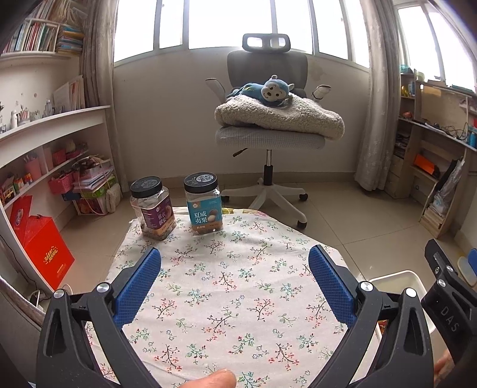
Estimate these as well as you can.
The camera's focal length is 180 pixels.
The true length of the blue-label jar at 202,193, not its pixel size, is 174 millimetres.
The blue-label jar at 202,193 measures 92 millimetres across.
